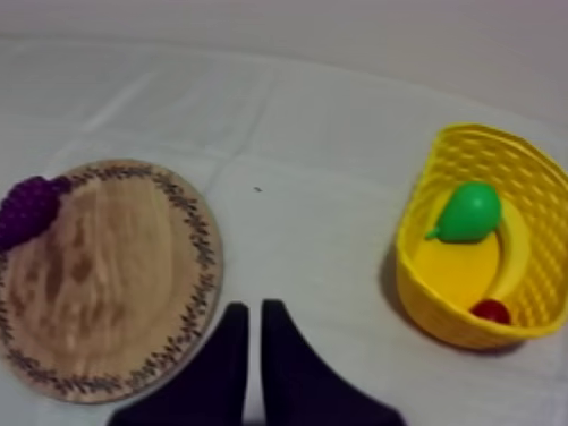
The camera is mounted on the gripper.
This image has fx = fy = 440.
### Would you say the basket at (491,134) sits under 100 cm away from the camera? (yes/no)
Yes.

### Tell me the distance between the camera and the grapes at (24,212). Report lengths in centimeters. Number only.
46.4

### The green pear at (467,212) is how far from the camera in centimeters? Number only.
43.8

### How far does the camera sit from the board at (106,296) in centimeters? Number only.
45.1

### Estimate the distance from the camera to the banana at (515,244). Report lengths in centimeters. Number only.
44.2

